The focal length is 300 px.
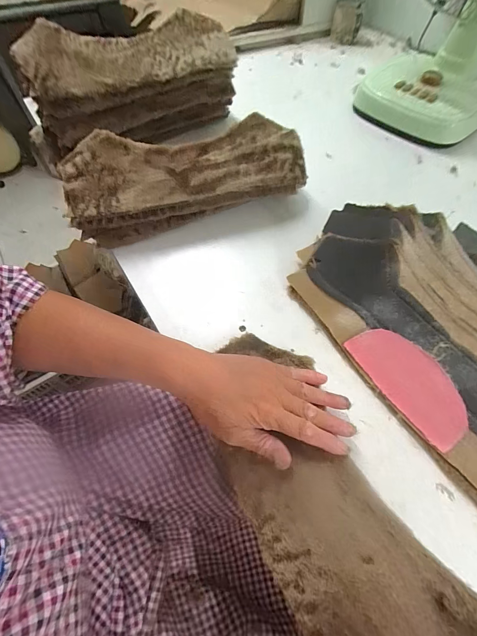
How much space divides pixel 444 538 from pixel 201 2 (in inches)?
68.68

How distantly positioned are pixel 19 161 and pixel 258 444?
2.043 metres

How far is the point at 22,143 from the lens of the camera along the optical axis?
1610 mm

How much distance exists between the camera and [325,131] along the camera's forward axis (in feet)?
2.493

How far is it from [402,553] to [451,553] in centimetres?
6.2

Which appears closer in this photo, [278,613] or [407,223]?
[407,223]

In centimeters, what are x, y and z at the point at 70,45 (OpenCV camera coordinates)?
(-25.3, -41.1, 45.8)

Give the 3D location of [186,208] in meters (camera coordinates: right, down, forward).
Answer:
(-0.073, -0.155, 0.428)

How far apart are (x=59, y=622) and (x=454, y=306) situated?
1.417 ft

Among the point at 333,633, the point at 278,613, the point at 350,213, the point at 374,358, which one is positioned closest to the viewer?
the point at 333,633

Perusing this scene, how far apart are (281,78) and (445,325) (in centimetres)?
78.6

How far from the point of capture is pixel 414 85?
0.599 metres

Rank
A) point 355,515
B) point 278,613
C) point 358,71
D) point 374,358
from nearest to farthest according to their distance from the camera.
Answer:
point 355,515
point 374,358
point 278,613
point 358,71

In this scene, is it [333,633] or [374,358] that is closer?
[333,633]

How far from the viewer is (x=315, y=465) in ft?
0.924

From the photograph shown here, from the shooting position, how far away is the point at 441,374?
0.309 m

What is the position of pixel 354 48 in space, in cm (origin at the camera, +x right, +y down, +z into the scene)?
(33.3, -77.2, 87.0)

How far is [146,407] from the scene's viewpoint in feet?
1.226

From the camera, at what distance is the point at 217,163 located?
0.448 metres

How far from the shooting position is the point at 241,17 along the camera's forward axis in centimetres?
120.8

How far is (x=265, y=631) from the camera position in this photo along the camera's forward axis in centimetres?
39.1

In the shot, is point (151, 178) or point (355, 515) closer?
point (355, 515)

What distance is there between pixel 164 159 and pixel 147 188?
59 millimetres
